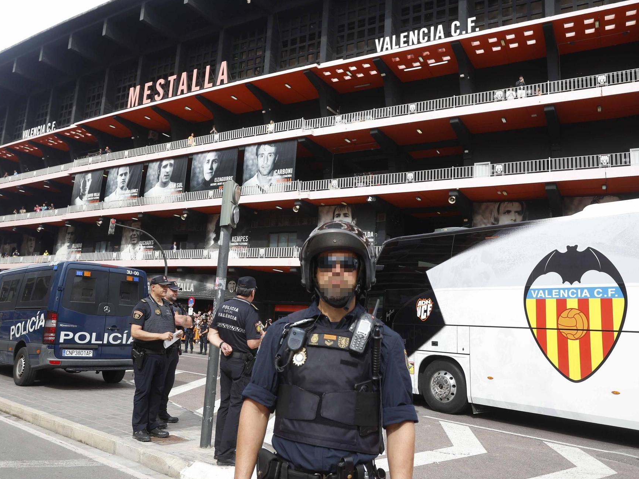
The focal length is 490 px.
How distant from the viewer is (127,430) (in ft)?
20.7

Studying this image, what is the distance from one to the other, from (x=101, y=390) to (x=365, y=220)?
18.8m

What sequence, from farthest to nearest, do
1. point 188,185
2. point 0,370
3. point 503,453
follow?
point 188,185
point 0,370
point 503,453

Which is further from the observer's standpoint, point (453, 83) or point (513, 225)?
point (453, 83)

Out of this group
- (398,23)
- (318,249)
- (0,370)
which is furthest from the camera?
(398,23)

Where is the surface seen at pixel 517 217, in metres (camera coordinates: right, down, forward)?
(9.42, -1.04, 23.39)

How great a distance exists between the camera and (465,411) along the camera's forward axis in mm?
10351

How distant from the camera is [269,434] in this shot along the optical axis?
21.6 ft

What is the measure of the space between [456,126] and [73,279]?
61.8 ft

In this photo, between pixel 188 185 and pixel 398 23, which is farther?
pixel 188 185

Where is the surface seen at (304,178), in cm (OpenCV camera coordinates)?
(-92, -382, 3046)

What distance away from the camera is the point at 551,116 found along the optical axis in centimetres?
2157

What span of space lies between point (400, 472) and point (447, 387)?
28.3 ft

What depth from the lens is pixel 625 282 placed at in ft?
25.3

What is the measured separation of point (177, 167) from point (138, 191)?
4.06 meters

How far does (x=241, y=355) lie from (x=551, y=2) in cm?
2387

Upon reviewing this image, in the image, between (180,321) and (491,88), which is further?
(491,88)

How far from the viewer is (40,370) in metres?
10.8

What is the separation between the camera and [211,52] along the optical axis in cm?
3535

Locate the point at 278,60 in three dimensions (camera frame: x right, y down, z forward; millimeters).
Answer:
(-2705, -11687, 31980)

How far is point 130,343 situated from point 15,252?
4215cm

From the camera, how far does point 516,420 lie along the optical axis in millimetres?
9609

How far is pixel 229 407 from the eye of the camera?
5.40 m
